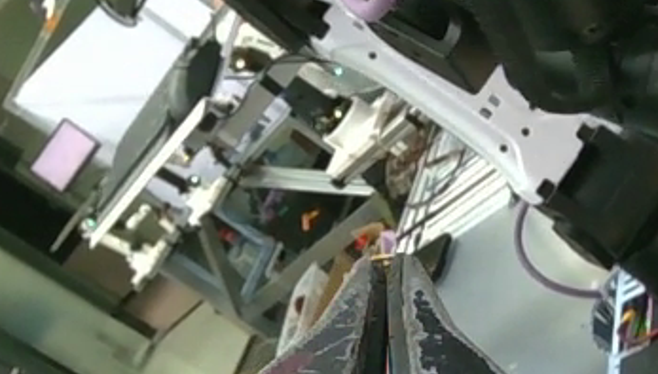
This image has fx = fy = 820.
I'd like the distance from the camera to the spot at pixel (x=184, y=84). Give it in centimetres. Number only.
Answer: 79.7
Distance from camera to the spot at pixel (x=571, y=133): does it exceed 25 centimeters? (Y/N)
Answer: Y
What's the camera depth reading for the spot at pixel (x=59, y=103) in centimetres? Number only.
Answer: 319.1
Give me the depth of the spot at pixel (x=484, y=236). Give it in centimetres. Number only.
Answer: 98.8
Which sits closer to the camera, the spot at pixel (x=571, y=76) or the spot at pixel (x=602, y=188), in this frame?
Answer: spot at pixel (x=571, y=76)
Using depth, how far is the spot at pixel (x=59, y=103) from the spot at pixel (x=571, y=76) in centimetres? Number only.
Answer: 312.0
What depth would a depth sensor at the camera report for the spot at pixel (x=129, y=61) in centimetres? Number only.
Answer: 303.1
